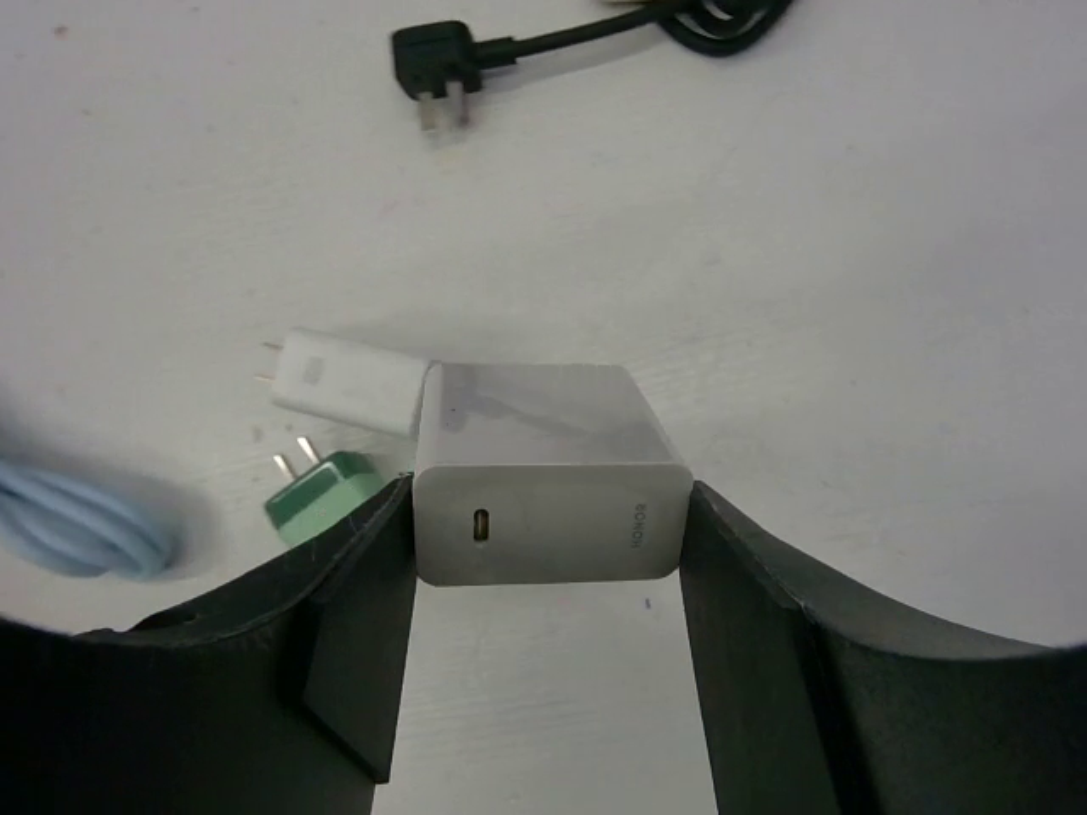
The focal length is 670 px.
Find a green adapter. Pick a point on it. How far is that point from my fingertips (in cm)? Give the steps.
Where the fingertips would meet: at (550, 498), depth ≈ 14.9 cm
Green adapter: at (318, 496), depth ≈ 26.2 cm
Ahead = object depth − fingertip depth = 26.2 − 14.9 = 11.3 cm
Right of the fingertips ≈ -9.2 cm
Down from the fingertips ≈ 1.3 cm
Total distance = √(ahead² + right² + down²) = √(11.3² + (-9.2)² + 1.3²) = 14.6 cm
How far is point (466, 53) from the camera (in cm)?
27.3
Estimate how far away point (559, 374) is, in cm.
17.8
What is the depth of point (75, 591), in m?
0.296
